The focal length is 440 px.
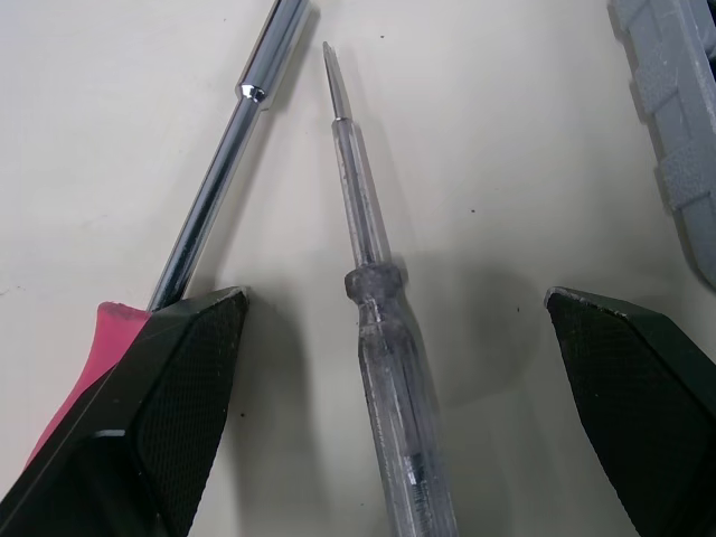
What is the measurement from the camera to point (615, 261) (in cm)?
10.4

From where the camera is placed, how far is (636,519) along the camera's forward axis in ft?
0.23

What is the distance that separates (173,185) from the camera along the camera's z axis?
0.10 m

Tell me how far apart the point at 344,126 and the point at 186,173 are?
0.129 ft

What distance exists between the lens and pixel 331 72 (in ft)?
0.36

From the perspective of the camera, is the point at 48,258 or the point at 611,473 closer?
the point at 611,473

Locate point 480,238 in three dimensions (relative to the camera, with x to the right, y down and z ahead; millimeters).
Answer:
(27, -7, 105)

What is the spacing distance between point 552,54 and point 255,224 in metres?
0.09

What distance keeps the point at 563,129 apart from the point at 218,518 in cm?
11.9

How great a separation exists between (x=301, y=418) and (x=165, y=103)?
0.08m

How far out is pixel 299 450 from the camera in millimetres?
93

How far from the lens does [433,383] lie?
0.320ft

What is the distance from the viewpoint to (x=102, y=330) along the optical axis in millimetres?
81

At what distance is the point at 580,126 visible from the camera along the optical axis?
111 millimetres

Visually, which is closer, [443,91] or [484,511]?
[484,511]

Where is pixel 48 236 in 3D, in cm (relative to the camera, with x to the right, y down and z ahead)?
(-7.3, -0.7, 10.0)
